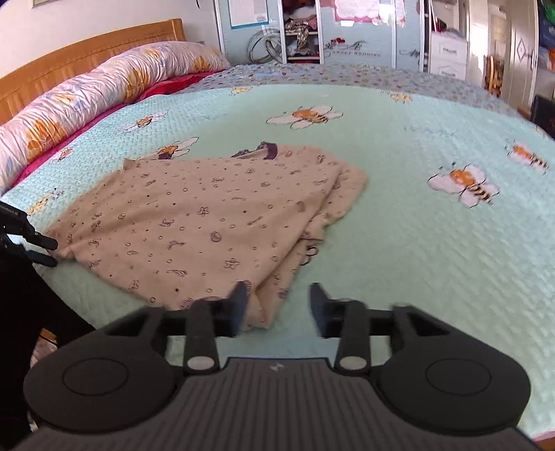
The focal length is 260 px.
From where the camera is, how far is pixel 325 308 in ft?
0.313

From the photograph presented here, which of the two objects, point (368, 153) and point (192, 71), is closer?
point (368, 153)

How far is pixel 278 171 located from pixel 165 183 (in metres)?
0.166

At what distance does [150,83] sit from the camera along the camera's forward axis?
1028 millimetres

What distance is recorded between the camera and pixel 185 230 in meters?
0.267

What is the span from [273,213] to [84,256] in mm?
249

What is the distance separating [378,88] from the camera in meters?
0.803

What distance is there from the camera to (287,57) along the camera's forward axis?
2.181m

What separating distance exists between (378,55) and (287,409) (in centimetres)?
253.3

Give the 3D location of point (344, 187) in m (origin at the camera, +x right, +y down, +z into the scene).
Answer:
(0.083, -0.050, 0.317)

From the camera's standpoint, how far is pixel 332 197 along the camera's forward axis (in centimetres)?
30.3

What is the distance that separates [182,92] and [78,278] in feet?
3.797

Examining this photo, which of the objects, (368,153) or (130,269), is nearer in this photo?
(130,269)

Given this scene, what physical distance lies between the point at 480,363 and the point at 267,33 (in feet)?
9.020

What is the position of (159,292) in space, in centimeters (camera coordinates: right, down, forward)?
(-11.2, 6.1, 21.9)

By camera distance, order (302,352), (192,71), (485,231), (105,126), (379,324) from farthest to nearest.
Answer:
(192,71) → (105,126) → (485,231) → (302,352) → (379,324)

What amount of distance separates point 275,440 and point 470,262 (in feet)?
0.866

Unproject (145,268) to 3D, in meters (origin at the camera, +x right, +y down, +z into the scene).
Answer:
(-0.137, 0.043, 0.238)

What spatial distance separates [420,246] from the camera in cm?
23.7

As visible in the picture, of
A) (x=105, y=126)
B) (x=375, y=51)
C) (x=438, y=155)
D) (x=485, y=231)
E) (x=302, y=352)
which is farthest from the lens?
(x=375, y=51)

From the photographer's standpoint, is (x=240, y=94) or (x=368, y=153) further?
(x=240, y=94)

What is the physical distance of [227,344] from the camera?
185 millimetres

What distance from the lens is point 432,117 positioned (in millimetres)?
539
